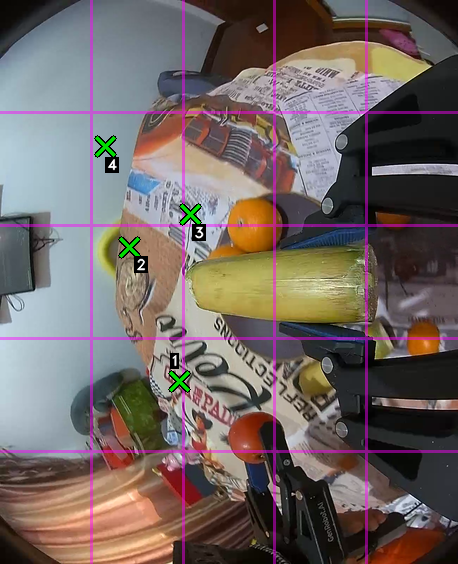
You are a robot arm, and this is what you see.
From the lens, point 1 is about 16.7 inches away.
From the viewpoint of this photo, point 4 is 33.8 inches away.
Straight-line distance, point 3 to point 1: 13.2 inches.
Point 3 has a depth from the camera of 14.0 inches.
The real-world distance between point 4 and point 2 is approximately 35.0 inches.
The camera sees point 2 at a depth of 19.8 inches.
